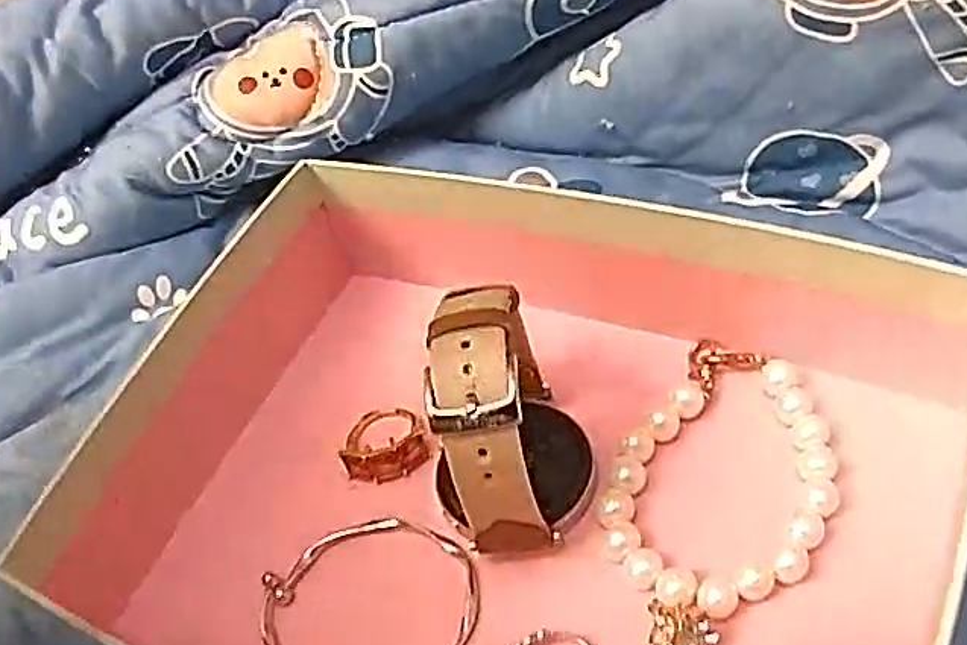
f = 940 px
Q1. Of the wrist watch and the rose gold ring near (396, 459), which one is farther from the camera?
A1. the rose gold ring

